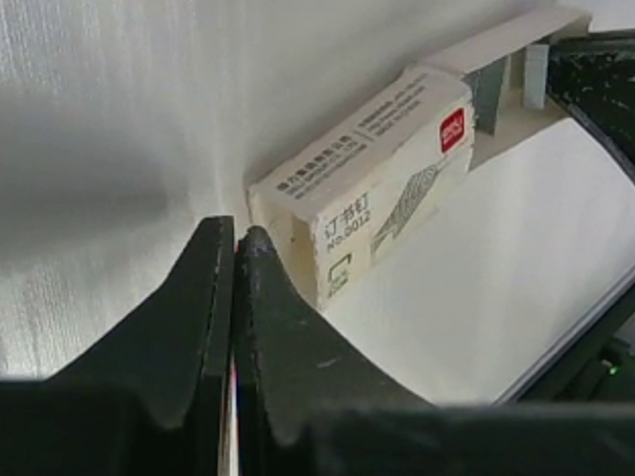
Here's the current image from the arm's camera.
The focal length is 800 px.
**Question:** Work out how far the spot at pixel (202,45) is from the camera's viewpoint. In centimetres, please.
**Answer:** Maybe 13.4 cm.

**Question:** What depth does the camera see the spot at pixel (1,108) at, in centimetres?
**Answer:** The camera is 11.0 cm from the spot at pixel (1,108).

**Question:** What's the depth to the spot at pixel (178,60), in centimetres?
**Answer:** The depth is 13.1 cm.

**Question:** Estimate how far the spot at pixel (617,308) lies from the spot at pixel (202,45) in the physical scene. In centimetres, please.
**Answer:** Estimated: 34.8 cm.

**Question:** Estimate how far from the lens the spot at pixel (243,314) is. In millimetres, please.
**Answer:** Estimated at 101 mm.

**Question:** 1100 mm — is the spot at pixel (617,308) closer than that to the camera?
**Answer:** Yes.

